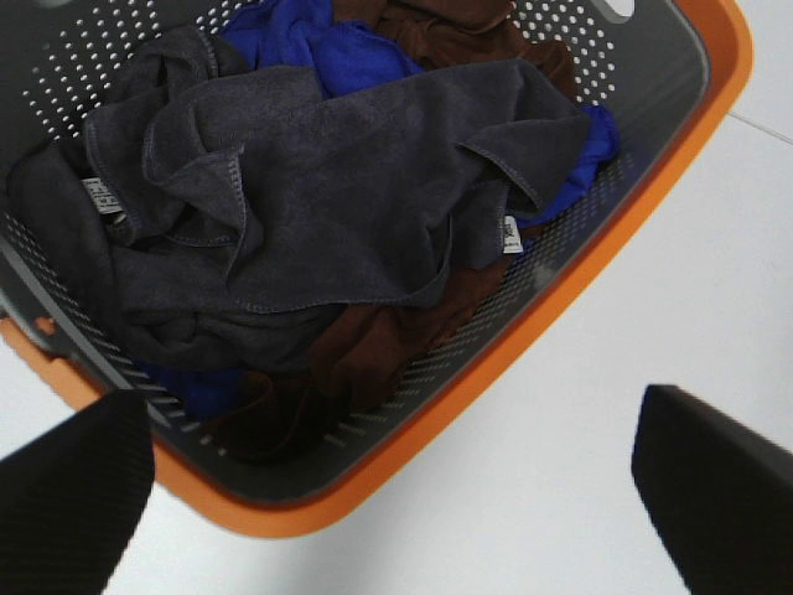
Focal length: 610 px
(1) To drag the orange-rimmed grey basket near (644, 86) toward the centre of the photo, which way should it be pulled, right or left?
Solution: left
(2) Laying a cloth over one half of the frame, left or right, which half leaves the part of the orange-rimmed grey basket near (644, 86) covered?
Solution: right
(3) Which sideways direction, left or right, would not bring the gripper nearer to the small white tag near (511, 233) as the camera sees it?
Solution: left
